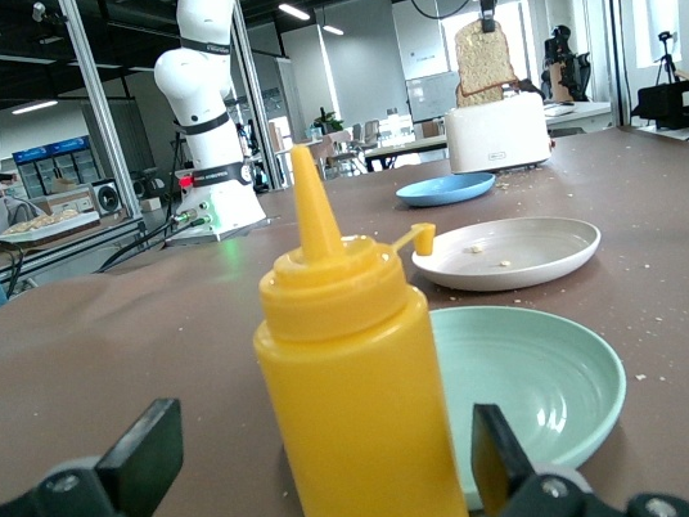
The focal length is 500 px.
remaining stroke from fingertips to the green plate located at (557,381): 131 mm.
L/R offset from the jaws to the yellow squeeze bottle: Right: 6 mm.
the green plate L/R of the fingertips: Right.
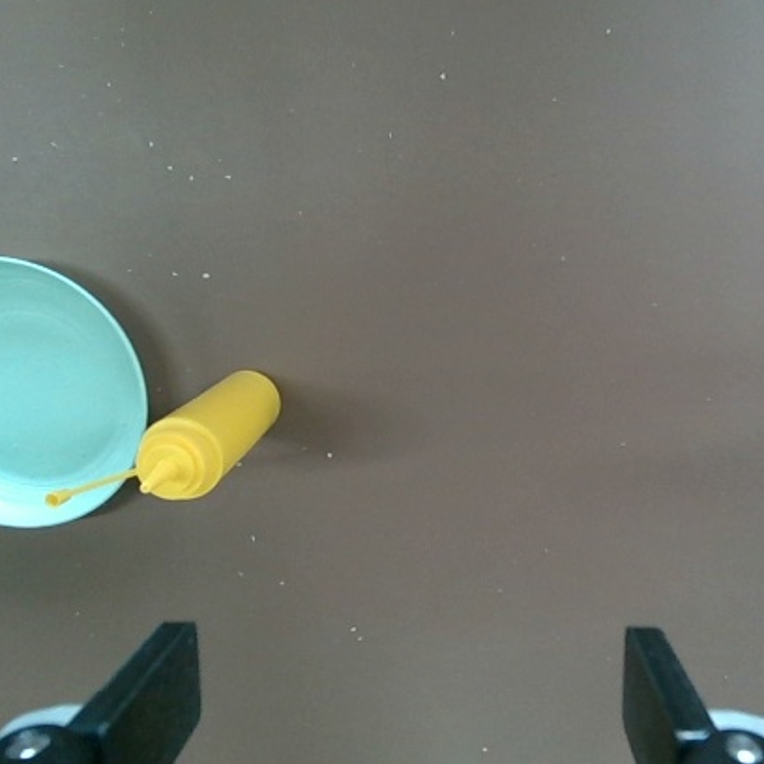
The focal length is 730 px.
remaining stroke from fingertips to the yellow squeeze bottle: 228 mm.
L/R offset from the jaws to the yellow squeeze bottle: Left: 136 mm.
